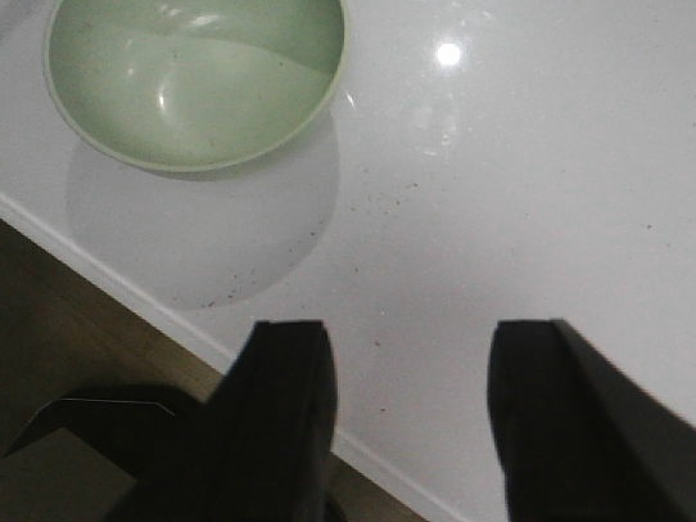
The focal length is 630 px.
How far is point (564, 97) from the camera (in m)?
0.344
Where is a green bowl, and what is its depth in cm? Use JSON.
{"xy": [194, 40], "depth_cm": 33.5}
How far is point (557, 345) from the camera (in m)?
0.102
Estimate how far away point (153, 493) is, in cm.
7.4
